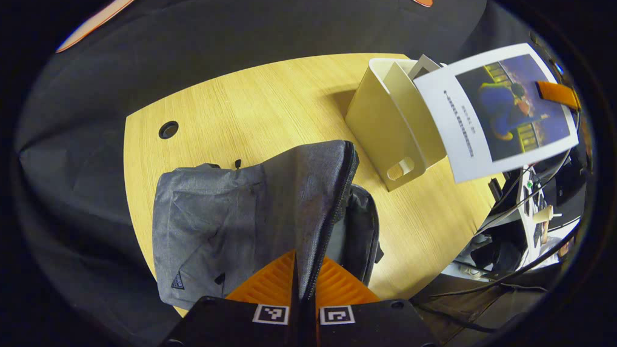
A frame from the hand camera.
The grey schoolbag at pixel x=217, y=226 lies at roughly 30 centimetres from the camera.
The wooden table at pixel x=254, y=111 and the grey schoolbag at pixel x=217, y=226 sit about 30 centimetres from each other.
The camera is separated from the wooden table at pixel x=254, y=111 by 43 centimetres.
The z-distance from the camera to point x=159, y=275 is 23 centimetres.
